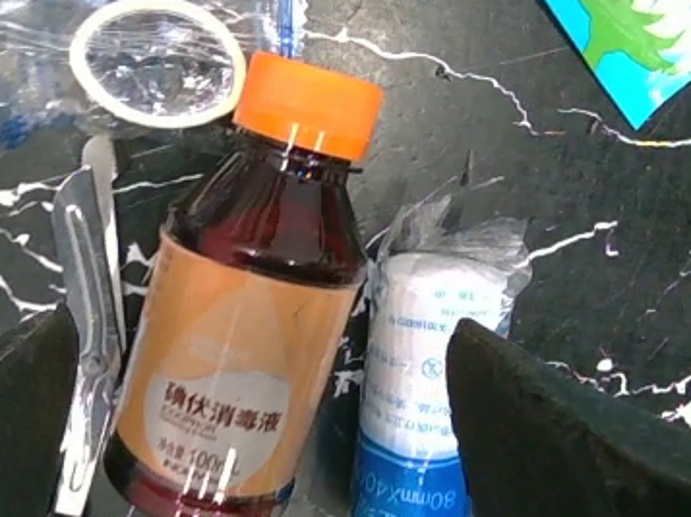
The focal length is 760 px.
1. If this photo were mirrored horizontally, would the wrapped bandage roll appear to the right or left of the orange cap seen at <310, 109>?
left
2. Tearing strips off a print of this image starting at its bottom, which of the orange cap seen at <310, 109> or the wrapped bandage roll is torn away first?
the wrapped bandage roll
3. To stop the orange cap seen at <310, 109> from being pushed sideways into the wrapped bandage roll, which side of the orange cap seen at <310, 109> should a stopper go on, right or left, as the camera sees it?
right
